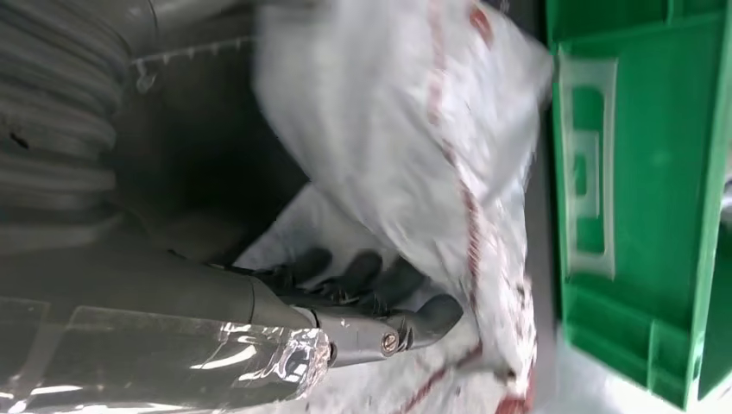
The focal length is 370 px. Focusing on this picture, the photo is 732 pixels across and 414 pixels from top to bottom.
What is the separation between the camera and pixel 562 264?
0.316m

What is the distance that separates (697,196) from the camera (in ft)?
0.720

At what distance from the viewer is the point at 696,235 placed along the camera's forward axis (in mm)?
229

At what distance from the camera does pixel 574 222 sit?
299mm
